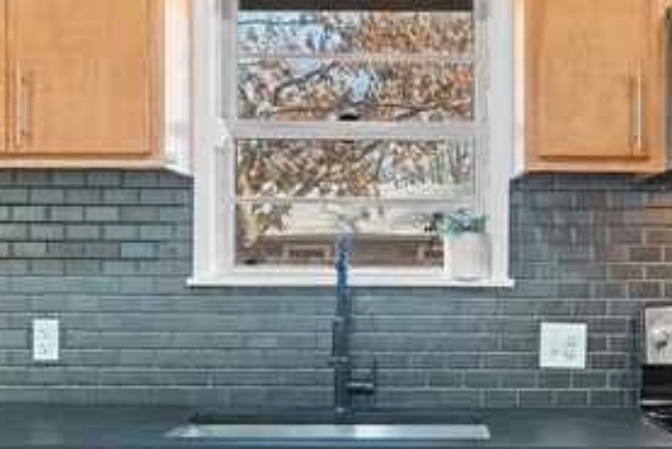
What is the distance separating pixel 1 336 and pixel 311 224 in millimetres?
866

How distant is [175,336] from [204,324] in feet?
0.27

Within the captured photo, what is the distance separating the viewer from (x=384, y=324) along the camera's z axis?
9.06ft

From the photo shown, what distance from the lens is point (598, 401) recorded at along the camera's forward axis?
2.70 m

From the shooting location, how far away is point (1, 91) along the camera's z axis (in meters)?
2.54

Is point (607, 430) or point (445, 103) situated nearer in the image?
point (607, 430)

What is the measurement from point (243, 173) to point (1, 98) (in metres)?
0.69

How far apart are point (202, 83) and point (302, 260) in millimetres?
554

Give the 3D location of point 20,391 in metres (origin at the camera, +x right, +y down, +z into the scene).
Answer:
(-0.82, 0.44, 2.82)

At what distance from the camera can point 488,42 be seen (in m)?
2.88

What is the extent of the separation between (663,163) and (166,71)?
119 cm

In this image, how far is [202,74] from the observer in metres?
2.93

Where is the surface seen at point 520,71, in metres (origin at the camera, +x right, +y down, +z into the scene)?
(0.45, -0.37, 2.51)

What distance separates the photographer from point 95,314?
9.24 feet

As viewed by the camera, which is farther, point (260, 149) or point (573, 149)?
point (260, 149)

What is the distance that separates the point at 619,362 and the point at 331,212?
0.89m

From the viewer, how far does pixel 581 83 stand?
8.00ft

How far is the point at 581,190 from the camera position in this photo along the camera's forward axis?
2733 millimetres

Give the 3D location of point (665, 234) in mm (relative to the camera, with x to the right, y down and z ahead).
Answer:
(871, 25, 2704)

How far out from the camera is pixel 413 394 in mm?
2739
